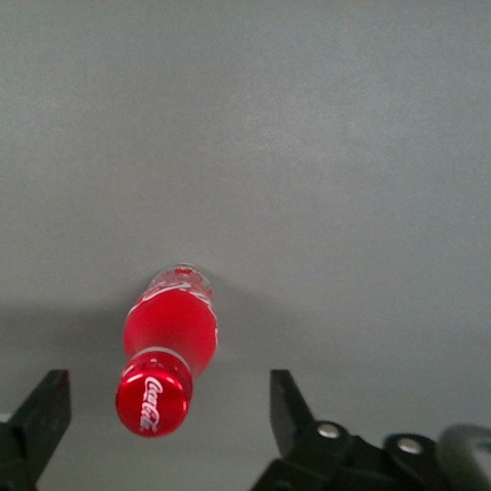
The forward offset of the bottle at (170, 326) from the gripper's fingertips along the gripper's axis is 2.5 cm.
